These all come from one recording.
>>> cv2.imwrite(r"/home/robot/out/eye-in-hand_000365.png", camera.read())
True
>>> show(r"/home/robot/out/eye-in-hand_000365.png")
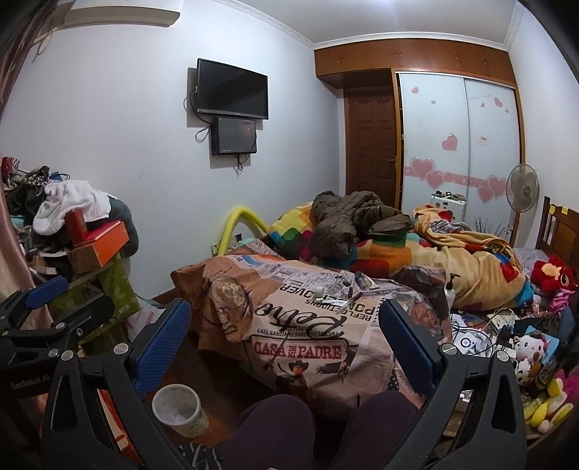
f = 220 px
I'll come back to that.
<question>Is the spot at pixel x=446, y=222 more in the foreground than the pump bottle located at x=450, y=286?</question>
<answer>nope</answer>
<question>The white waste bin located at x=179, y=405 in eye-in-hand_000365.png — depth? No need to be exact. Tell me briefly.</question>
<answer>The white waste bin located at x=179, y=405 in eye-in-hand_000365.png sits about 0.64 meters away.</answer>
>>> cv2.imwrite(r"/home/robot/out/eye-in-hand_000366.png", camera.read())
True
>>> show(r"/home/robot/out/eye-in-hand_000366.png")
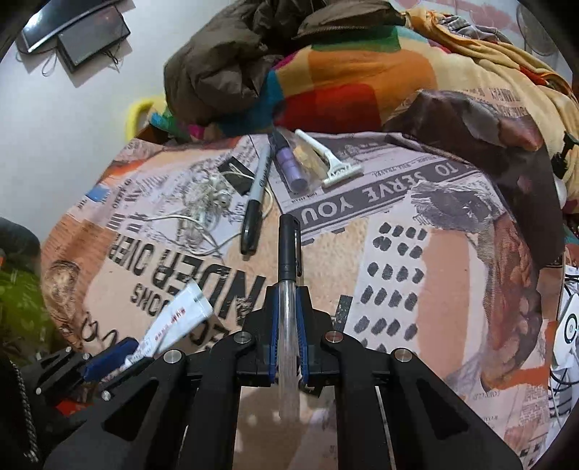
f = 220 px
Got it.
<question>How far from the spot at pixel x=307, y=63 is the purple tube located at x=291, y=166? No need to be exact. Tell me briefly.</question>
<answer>Straight line: 0.21 meters.</answer>
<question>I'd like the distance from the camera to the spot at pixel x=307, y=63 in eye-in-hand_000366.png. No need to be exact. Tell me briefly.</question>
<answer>The camera is 0.26 meters from the spot at pixel x=307, y=63 in eye-in-hand_000366.png.</answer>
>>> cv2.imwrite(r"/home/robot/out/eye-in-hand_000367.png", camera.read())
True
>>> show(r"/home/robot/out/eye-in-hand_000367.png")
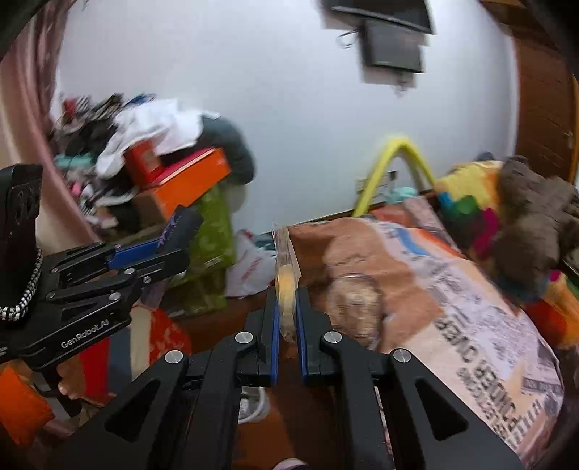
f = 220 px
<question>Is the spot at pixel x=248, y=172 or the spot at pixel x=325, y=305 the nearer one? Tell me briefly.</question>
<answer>The spot at pixel x=325, y=305 is closer to the camera.</answer>
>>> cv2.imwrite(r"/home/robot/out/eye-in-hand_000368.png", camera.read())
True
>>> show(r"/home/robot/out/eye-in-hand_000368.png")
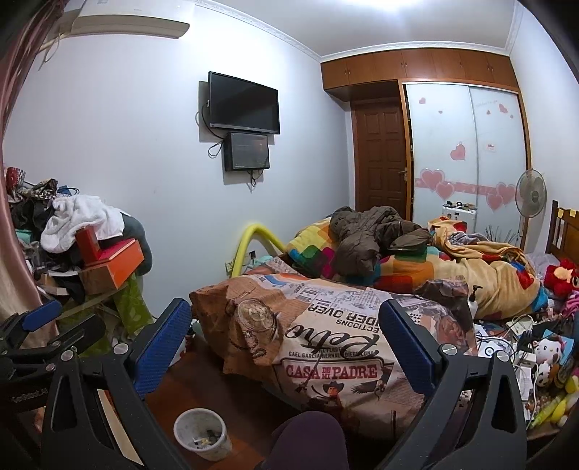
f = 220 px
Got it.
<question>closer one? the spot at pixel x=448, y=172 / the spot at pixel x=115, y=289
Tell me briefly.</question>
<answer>The spot at pixel x=115, y=289 is nearer.</answer>
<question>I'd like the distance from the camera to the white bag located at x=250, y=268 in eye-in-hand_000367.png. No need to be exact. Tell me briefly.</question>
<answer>The camera is 1.01 meters from the white bag located at x=250, y=268 in eye-in-hand_000367.png.</answer>
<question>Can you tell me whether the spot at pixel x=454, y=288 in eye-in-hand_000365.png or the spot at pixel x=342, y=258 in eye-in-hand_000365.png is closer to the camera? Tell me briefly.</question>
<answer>It's the spot at pixel x=454, y=288 in eye-in-hand_000365.png.</answer>
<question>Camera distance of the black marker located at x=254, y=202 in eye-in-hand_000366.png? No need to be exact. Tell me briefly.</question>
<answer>About 0.19 meters from the camera.</answer>
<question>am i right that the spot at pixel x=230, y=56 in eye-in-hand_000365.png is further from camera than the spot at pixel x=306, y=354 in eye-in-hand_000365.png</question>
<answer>yep</answer>
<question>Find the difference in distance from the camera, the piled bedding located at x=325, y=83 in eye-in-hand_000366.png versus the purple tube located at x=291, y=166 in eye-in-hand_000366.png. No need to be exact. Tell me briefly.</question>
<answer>It's 0.07 meters farther away.</answer>
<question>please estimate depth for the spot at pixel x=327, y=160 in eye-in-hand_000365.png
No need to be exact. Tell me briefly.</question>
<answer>Somewhere near 2.87 meters.</answer>
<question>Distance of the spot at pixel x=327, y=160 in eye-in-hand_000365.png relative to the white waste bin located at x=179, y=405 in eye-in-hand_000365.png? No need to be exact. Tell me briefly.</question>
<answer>My estimate is 3.01 meters.</answer>
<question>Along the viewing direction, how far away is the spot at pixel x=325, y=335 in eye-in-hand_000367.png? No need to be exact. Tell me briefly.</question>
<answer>Roughly 0.07 meters from the viewpoint.</answer>
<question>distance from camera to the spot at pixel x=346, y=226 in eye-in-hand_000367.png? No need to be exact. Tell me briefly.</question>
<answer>The camera is 0.54 meters from the spot at pixel x=346, y=226 in eye-in-hand_000367.png.</answer>
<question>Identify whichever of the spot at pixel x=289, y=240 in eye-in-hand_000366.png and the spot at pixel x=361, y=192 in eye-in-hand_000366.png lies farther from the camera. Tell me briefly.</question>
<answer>I think the spot at pixel x=361, y=192 in eye-in-hand_000366.png.</answer>
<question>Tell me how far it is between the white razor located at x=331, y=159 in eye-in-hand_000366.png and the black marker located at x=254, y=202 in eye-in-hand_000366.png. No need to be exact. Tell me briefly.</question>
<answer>Best guess: 0.08 meters.</answer>
